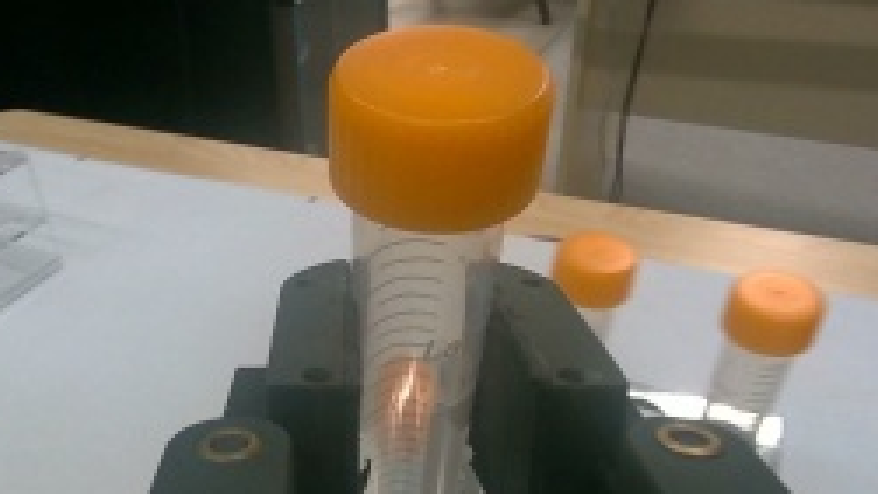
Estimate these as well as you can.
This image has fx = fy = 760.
Question: Tell me: right or left, which way does the orange screw cap at (592, 268) have to move to be centred across the width of the photo?
Answer: Left.

Question: Compared with 0.03 metres, is the orange screw cap at (592, 268) wider?
Answer: Nope.

Question: Horizontally, relative to the orange screw cap at (592, 268), is the orange-capped tube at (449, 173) left or right in the picture?
Answer: Left.

Question: How does the orange screw cap at (592, 268) compare with the orange-capped tube in distance from the camera? Answer farther or closer.
Answer: Farther.

